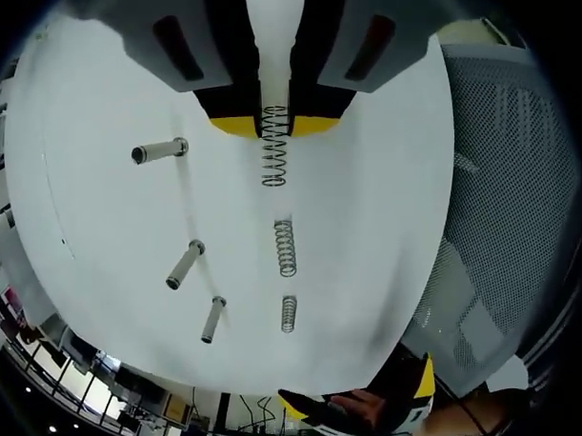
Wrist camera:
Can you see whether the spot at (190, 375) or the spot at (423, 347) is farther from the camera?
the spot at (190, 375)

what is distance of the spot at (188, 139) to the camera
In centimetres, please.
14.3 centimeters

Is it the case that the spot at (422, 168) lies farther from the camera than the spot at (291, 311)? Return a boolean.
false

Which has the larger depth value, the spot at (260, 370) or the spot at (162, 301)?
the spot at (260, 370)

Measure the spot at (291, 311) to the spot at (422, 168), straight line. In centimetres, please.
20.3 centimeters

